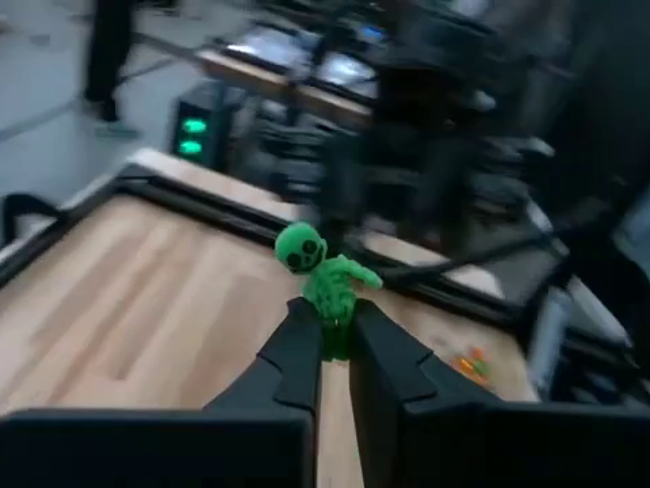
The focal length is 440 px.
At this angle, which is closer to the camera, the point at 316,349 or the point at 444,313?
the point at 316,349

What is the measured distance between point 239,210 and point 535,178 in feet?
1.811

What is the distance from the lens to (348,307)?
97mm

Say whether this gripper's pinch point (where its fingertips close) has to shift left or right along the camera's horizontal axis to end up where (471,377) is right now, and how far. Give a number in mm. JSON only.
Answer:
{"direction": "right", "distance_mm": 208}

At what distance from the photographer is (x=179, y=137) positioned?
7.076ft

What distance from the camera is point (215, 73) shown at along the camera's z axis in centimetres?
160.4

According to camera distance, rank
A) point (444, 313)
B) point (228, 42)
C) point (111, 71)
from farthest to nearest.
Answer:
point (111, 71) → point (228, 42) → point (444, 313)

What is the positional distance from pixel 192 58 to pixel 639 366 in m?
4.429

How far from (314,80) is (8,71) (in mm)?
2445

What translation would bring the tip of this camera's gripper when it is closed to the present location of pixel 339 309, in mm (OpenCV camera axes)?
(1, -6, -14)

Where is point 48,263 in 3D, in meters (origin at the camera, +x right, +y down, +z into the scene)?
(-0.358, 0.025, 0.536)

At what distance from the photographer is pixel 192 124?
2.101 m

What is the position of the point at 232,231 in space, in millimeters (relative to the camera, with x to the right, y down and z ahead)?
(-158, -22, 734)

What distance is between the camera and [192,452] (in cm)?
3.4

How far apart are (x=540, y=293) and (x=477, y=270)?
0.540ft

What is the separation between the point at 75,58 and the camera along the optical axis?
10.921ft

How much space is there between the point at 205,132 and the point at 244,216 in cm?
144.8

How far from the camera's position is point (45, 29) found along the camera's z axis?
3.652 metres

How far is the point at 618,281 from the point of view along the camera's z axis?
106.51 inches

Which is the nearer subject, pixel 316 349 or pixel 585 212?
pixel 316 349

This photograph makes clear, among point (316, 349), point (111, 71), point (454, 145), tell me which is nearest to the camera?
point (316, 349)

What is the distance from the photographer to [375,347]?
3.08 inches

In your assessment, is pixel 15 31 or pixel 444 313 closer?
pixel 444 313

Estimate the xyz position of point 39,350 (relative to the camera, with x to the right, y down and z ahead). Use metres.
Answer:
(-0.304, 0.113, 0.440)

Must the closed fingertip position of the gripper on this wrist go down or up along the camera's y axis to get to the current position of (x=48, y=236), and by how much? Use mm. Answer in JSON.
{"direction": "up", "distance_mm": 30}

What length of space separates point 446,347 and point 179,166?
577mm

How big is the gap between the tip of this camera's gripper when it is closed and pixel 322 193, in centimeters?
21.9
